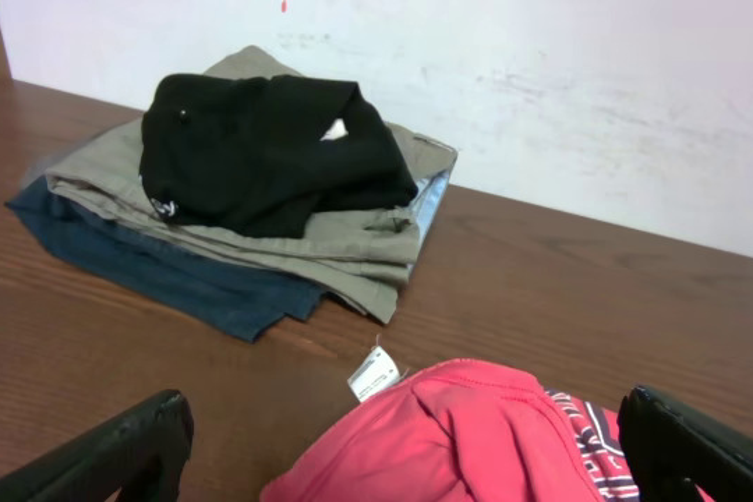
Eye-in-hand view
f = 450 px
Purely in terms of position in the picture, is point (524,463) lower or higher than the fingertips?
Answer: Lower
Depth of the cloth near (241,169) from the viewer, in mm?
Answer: 330 millimetres
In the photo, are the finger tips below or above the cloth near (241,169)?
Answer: Below
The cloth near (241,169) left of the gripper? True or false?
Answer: True
